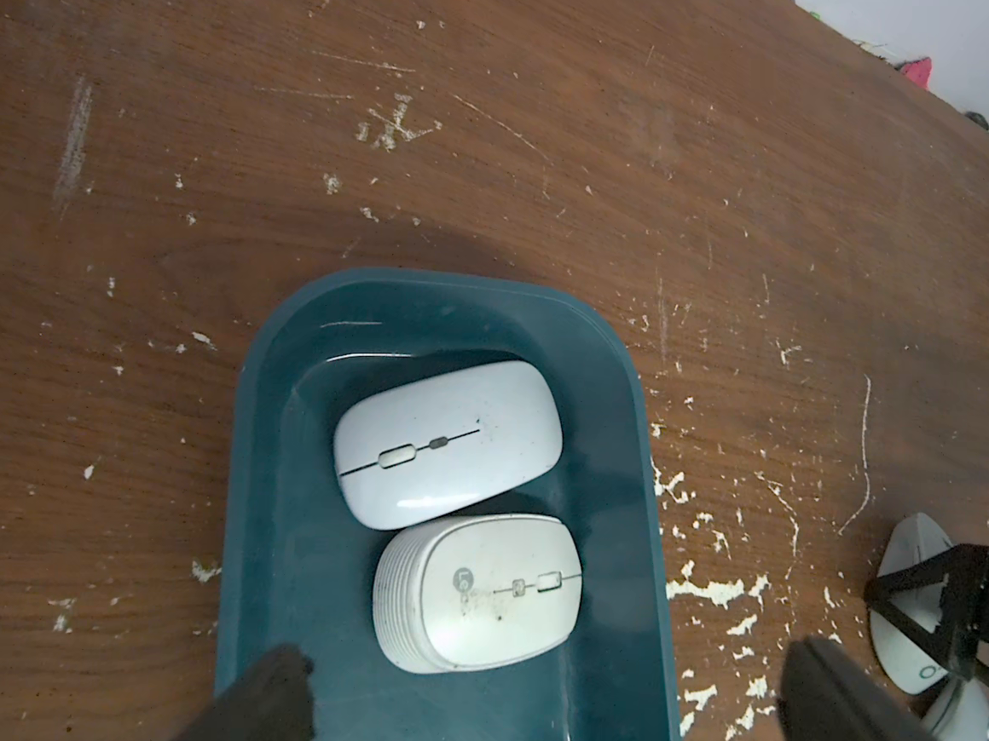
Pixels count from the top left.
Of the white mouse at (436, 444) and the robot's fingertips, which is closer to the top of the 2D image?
the white mouse at (436, 444)

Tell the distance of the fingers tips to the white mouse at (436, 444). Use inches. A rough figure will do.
6

